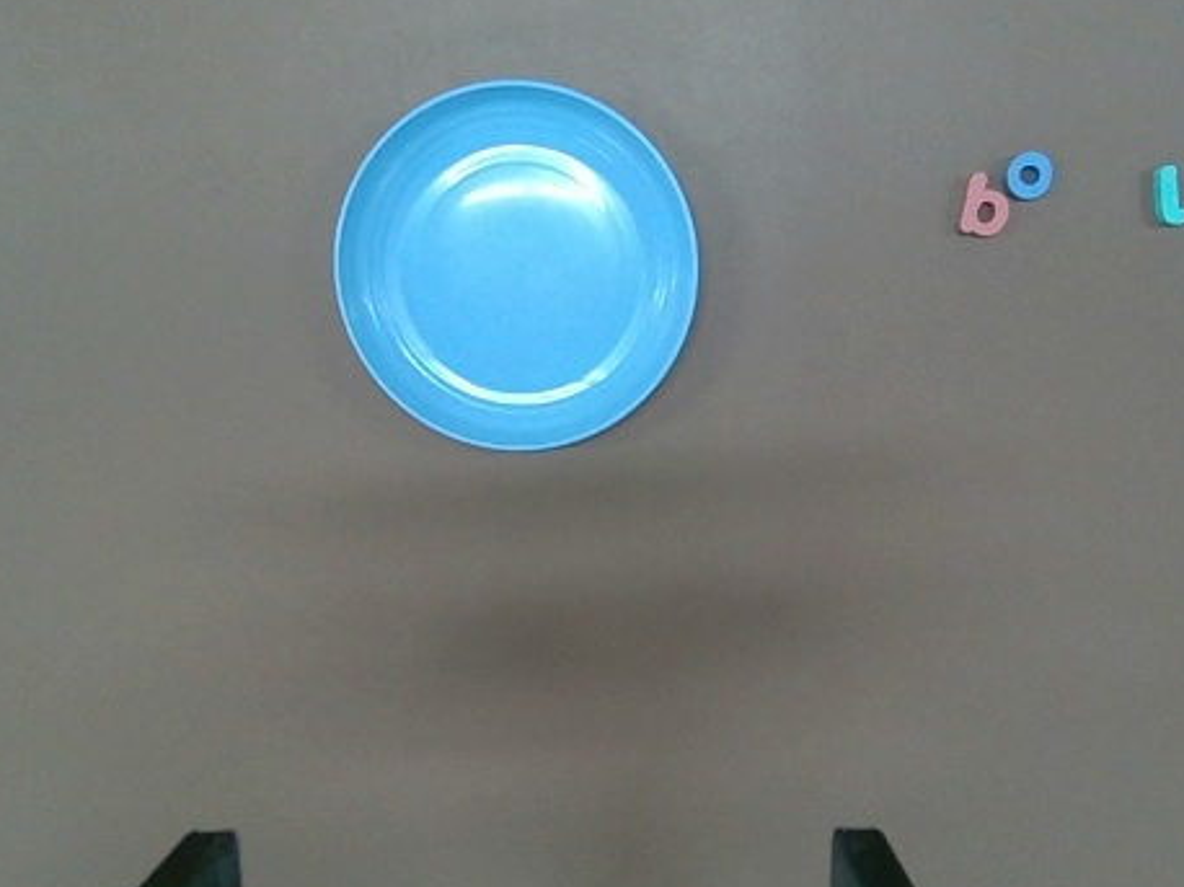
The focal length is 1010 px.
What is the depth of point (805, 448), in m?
0.59
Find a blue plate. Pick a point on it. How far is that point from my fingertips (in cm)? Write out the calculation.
Where the fingertips would meet: pixel (539, 850), depth: about 16.4 cm
Blue plate: pixel (515, 267), depth: about 56.1 cm
Ahead = object depth - fingertip depth = 56.1 - 16.4 = 39.7 cm
Right of the fingertips: about -3.8 cm
Down from the fingertips: about -17.6 cm
Distance = sqrt(ahead^2 + right^2 + down^2) = sqrt(39.7^2 + (-3.8)^2 + (-17.6)^2) = 43.6 cm
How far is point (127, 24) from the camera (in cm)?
53.9
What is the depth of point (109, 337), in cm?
57.8
